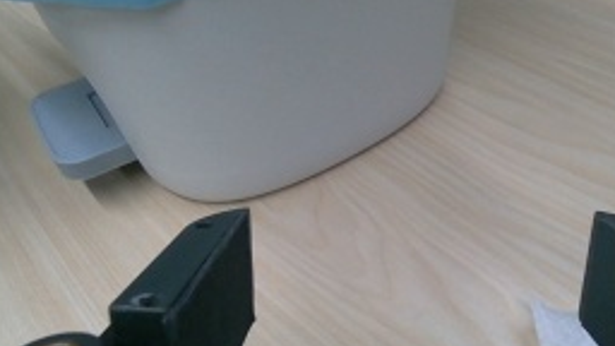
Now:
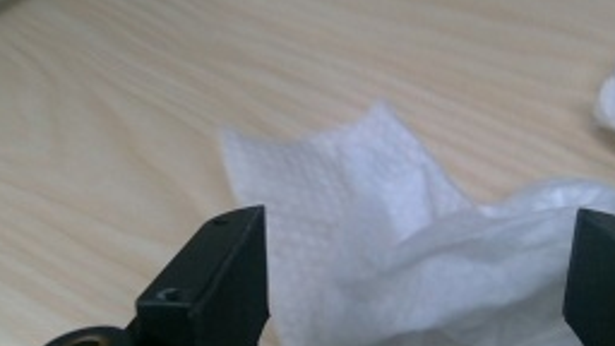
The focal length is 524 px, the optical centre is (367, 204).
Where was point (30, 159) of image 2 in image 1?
[368, 290]
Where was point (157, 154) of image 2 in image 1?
[464, 303]
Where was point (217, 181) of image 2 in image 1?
[518, 337]
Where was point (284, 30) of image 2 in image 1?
[555, 213]
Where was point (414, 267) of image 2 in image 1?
out of view
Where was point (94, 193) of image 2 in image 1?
[419, 326]
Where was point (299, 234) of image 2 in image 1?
out of view
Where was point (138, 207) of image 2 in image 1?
[453, 345]
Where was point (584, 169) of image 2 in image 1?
out of view
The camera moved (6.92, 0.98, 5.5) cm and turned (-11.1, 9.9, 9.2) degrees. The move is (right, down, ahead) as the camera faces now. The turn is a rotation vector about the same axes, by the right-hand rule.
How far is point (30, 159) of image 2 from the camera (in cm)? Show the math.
Match in image 1: (368, 290)
Lens distortion: small
Without the rotation = (368, 290) rotated by (11.1, -9.9, -9.2) degrees = (283, 194)
Disparity in x = 283 − 30 = 253 px
Pixels from centre = 283 − 367 = -84 px
Depth = (focal length × move right − pixels from centre × move ahead) / disparity = (524 × 6.92 − (-84) × 5.5) / 253 = (3626.08 − (-462)) / 253 = 4088.08 / 253 = 16.2 cm
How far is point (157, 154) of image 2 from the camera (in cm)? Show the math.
Match in image 1: (464, 303)
Lens distortion: small
Without the rotation = (464, 303) rotated by (11.1, -9.9, -9.2) degrees = (378, 191)
Disparity in x = 378 − 157 = 221 px
Pixels from centre = 378 − 367 = 11 px
Depth = (focal length × move right − pixels from centre × move ahead) / disparity = (524 × 6.92 − 11 × 5.5) / 221 = (3626.08 − 60.5) / 221 = 3565.58 / 221 = 16.1 cm
